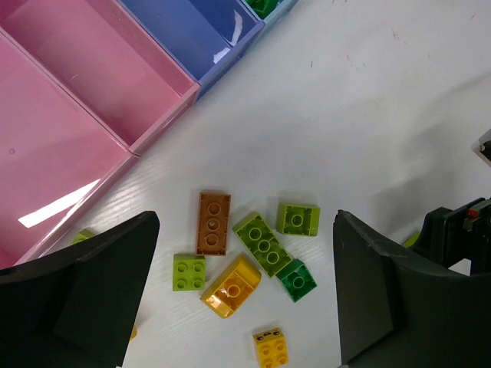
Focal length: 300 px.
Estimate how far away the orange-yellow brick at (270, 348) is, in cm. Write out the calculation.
True span ≈ 3.2 cm
Opposite edges: (256, 351), (286, 345)
Span in pixels = √((286 - 256)² + (351 - 345)²) = 31 px
Depth = focal length · true span / span in pixels = 300 · 3.2 / 31 = 31.0 cm
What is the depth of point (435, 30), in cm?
37.1
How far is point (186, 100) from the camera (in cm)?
23.6
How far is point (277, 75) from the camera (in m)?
0.326
